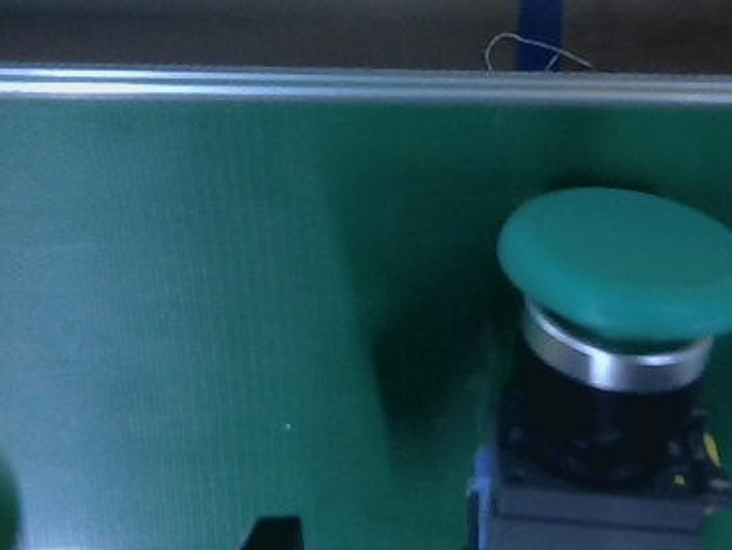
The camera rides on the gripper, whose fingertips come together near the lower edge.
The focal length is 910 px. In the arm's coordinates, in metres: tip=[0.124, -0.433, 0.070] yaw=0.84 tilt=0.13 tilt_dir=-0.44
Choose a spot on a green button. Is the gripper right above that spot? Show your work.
Green button: pixel (628, 264)
Where the gripper would land: (567, 533)
Offset right in the image ≈ 0.009 m
Offset up in the image ≈ 0.053 m
Image right, in the arm's axes = (cos(yaw), sin(yaw)) = (cos(0.84), sin(0.84)) = (0.667, 0.745)
Image up, in the arm's axes = (-sin(yaw), cos(yaw)) = (-0.745, 0.667)
Move = offset right × image right + offset up × image up = 0.009 × (0.667, 0.745) + 0.053 × (-0.745, 0.667) = (-0.033, 0.042) m
New position = tip + move = (0.124, -0.433) + (-0.033, 0.042) = (0.091, -0.391) m
Distance to move = √((-0.033)² + 0.042²) = 0.053 m
Lined up (within 0.02 m)? 0.053 ≥ 0.02, so no
